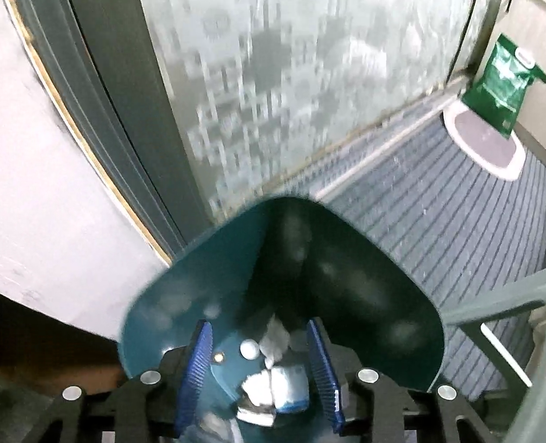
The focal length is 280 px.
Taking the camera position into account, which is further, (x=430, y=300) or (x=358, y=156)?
(x=358, y=156)

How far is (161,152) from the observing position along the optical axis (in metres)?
0.242

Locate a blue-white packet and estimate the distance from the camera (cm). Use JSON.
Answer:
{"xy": [291, 392], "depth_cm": 36.9}

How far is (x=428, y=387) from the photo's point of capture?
16.0cm

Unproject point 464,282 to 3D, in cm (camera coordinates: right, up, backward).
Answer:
(44.0, -12.3, -50.3)

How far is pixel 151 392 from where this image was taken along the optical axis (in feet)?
0.208

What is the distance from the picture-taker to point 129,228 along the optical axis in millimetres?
229

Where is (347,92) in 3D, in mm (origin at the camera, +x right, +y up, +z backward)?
(122, 213, -400)

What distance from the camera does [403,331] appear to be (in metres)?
0.235

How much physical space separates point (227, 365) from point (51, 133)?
0.422 metres

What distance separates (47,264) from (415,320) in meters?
0.331

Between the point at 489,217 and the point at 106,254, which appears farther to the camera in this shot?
the point at 489,217

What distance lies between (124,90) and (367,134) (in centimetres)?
50.3

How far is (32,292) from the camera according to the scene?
0.167 metres

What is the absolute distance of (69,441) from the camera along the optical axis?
3.6 cm

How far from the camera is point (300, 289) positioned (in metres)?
0.377

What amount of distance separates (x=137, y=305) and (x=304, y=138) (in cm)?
33.6

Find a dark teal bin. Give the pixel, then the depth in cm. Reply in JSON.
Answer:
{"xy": [371, 292], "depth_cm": 25.9}

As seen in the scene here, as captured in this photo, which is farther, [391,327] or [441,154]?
[441,154]
